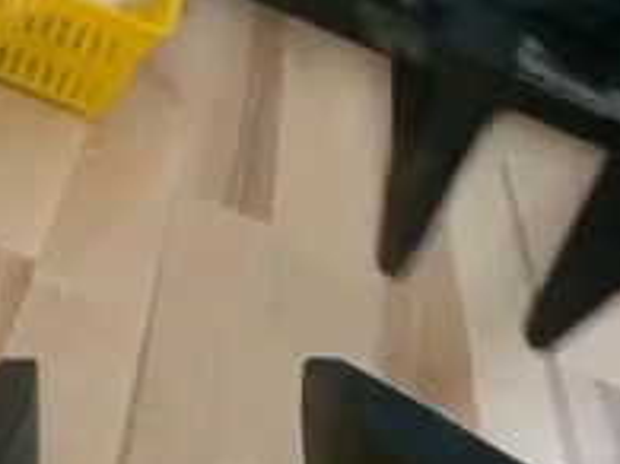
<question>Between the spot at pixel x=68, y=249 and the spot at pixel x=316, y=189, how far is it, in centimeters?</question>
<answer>I'd say 14.7 centimeters.</answer>
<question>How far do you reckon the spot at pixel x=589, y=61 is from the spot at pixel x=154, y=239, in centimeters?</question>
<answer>Roughly 17.2 centimeters in a straight line.</answer>
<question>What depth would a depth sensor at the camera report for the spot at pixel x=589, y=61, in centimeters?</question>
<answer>It's about 31.0 centimeters away.</answer>
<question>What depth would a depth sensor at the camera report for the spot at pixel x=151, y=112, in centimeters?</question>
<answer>46.8 centimeters.</answer>
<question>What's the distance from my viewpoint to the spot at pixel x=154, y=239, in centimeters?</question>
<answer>It's about 40.0 centimeters away.</answer>
